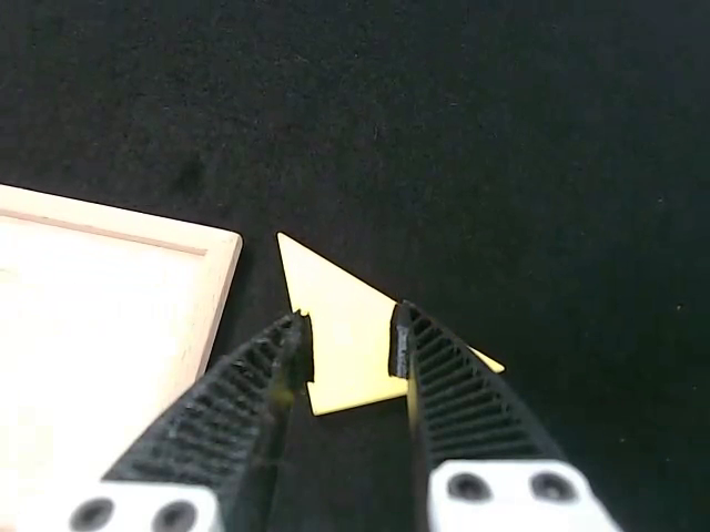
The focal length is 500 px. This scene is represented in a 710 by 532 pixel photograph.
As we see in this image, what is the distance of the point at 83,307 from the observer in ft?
0.602

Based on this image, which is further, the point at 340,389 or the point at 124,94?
the point at 124,94

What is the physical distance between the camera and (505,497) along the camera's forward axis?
78 millimetres

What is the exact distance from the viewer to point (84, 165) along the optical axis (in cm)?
20.8

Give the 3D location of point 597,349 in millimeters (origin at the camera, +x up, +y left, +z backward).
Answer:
(-35, -95, -194)

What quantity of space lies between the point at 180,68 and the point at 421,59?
0.113 m

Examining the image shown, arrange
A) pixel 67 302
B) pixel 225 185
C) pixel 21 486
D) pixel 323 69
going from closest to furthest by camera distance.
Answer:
1. pixel 21 486
2. pixel 67 302
3. pixel 225 185
4. pixel 323 69

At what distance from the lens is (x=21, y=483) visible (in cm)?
16.1

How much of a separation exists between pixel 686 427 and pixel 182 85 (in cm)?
24.6

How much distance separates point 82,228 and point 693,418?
0.241m

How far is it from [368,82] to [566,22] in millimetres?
112

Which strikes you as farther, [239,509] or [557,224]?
[557,224]

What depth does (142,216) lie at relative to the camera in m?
0.197

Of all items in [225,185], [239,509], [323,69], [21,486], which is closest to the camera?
[239,509]

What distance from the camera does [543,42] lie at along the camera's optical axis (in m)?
0.253

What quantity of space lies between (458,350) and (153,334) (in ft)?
0.374

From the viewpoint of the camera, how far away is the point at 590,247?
0.210 meters

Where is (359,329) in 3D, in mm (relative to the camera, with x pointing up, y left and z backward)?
(-26, -4, -187)

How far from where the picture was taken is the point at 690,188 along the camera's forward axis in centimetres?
22.5

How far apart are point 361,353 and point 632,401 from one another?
10.2cm

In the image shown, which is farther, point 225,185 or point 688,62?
point 688,62

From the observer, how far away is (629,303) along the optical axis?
0.662 ft

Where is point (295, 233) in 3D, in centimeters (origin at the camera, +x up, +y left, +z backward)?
(1.0, 2.1, -20.3)
